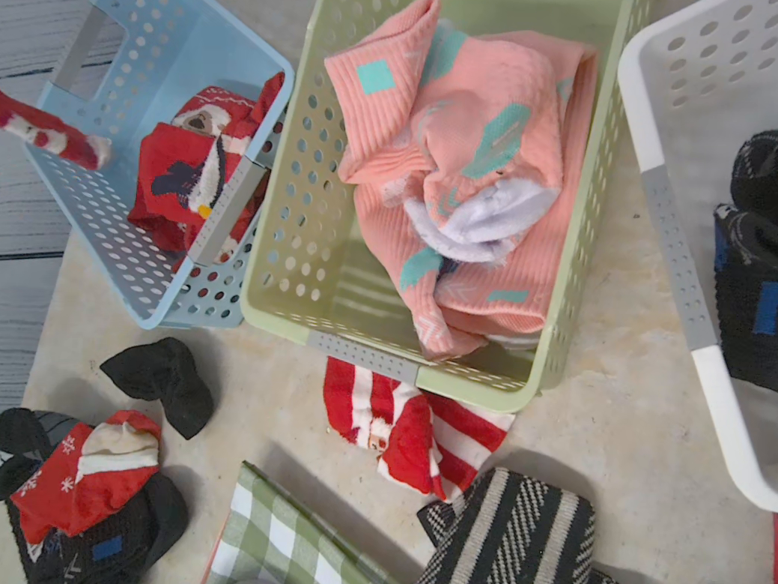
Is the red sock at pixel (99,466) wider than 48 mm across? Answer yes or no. yes
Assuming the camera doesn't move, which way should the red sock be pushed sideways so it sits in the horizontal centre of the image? right
